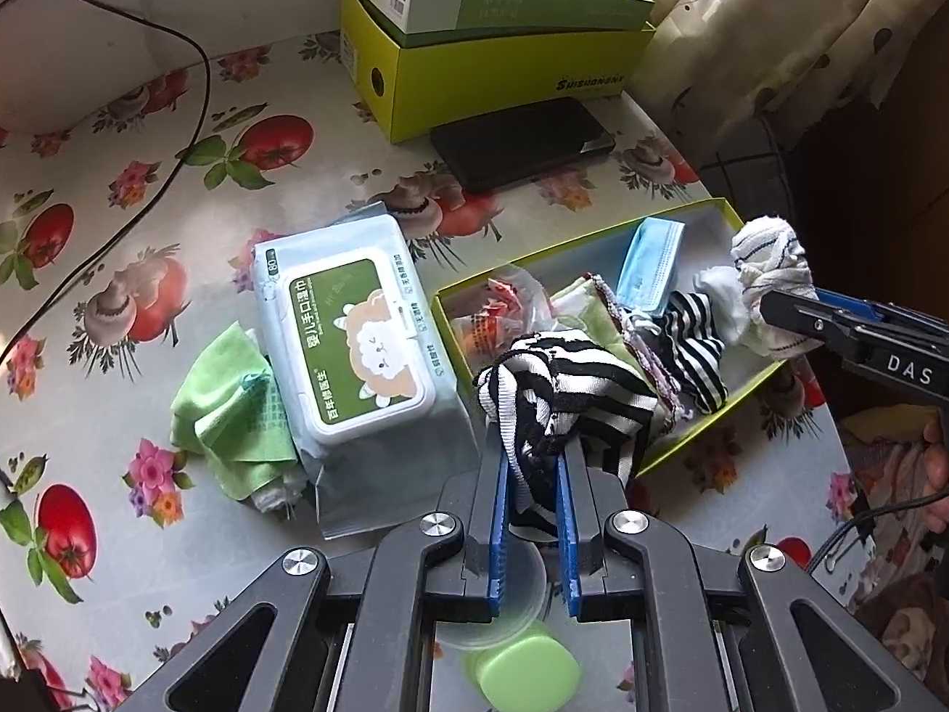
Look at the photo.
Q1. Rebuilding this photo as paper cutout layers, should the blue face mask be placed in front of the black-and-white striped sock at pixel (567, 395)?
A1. no

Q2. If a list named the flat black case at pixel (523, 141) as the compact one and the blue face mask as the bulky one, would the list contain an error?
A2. yes

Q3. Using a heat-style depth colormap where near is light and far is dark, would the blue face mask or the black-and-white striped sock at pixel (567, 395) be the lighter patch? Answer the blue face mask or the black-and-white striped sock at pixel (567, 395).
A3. the black-and-white striped sock

